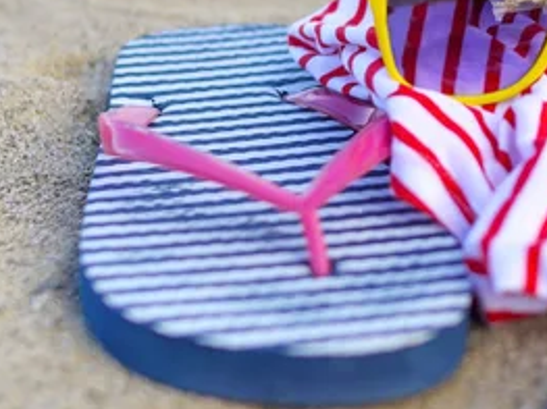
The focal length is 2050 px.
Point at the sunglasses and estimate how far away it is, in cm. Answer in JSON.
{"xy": [537, 1], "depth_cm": 69.5}
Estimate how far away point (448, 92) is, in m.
0.685
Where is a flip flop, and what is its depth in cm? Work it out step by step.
Location: (258, 237)
Edge pixels: (113, 79), (417, 391)
Apparent size = sqrt((417 - 113)**2 + (391 - 79)**2) = 436 px
True size ~ 13.2 cm
Distance from the camera = focal length * true size / apparent size = 2050 * 13.2 / 436 = 62.1 cm
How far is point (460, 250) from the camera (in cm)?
62.1
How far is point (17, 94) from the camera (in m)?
0.794
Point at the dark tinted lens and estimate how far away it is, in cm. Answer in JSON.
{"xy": [469, 23], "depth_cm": 70.2}
